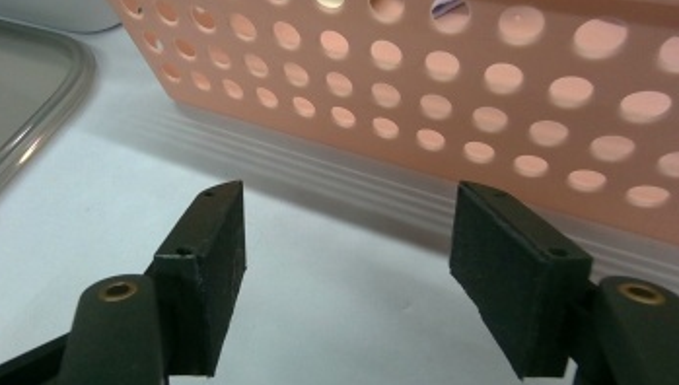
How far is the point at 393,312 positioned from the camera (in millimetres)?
131

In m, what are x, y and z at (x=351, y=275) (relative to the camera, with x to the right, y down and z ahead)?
(0.004, 0.027, 0.138)

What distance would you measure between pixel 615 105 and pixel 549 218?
51mm

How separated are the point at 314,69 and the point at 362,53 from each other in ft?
0.062

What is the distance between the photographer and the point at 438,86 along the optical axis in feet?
0.376

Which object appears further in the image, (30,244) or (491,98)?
(30,244)

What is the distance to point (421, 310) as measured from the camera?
0.428 feet

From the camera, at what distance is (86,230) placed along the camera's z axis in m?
0.153

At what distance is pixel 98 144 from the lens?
176mm

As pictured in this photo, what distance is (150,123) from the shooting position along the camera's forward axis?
0.593 feet

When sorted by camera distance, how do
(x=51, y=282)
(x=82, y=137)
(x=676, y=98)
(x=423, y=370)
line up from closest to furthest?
(x=676, y=98) < (x=423, y=370) < (x=51, y=282) < (x=82, y=137)

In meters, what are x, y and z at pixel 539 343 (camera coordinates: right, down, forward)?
(0.034, 0.026, 0.074)

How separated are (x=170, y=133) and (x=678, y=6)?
16.5 centimetres

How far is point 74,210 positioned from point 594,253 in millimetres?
183

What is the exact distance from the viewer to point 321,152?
0.539 feet

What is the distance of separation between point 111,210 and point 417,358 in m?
0.122

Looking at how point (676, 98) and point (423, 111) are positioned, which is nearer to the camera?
point (676, 98)

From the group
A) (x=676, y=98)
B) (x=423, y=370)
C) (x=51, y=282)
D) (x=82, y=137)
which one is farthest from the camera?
(x=82, y=137)

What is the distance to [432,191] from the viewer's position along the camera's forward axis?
5.98 inches

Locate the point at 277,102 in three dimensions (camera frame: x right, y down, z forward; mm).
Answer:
(-23, -33, 150)

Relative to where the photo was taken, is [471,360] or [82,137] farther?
[82,137]

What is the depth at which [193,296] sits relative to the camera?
0.070 meters

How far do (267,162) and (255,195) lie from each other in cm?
1.5
